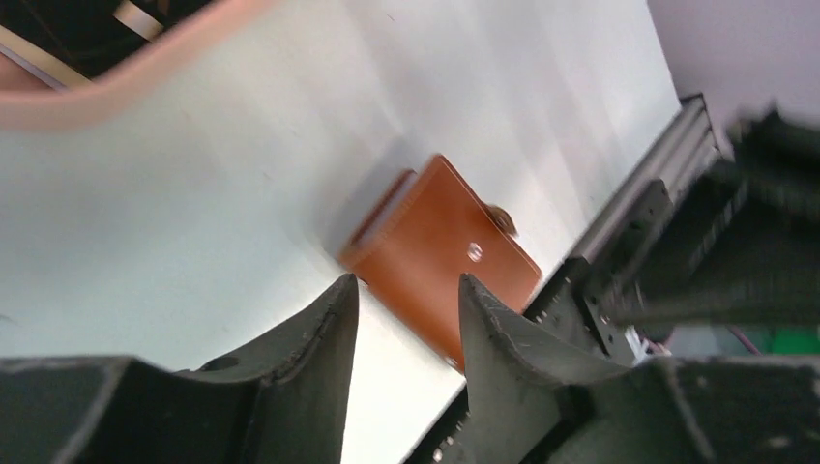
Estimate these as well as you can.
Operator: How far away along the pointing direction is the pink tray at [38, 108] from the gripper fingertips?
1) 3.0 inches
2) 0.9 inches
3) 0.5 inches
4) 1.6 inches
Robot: 4
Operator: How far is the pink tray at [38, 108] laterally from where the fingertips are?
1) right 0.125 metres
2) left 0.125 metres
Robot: 2
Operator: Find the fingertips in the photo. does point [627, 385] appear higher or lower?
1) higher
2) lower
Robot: 2
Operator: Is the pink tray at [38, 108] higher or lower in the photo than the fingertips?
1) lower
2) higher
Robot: 2
